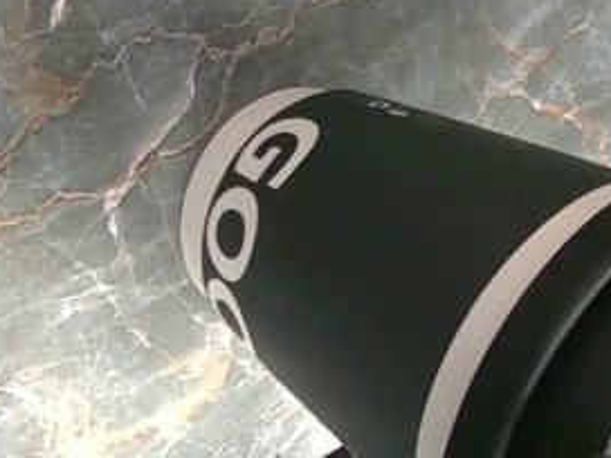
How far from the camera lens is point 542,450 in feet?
0.474

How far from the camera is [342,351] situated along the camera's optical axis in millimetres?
173

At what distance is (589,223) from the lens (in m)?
0.150

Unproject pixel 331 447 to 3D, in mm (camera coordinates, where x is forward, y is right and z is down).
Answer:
(297, 8, 68)

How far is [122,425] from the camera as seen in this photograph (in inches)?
9.55

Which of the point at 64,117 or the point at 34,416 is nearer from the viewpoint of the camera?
the point at 64,117

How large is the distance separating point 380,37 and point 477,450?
130 mm

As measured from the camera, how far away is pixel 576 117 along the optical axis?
0.310 m

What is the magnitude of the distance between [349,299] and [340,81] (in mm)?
85

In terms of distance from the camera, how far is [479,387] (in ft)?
0.479

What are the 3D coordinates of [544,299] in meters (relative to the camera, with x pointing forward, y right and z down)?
(0.145, 0.037, 0.011)

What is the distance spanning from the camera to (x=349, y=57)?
243 millimetres

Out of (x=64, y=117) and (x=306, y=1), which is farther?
(x=306, y=1)

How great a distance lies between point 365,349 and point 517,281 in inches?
1.27

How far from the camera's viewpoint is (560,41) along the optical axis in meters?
0.290

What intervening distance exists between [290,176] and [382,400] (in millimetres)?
57

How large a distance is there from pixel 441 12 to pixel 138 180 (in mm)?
91

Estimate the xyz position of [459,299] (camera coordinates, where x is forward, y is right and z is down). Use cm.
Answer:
(15.6, 2.5, 1.1)

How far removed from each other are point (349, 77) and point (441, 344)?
0.107m

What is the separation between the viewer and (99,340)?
0.755 ft
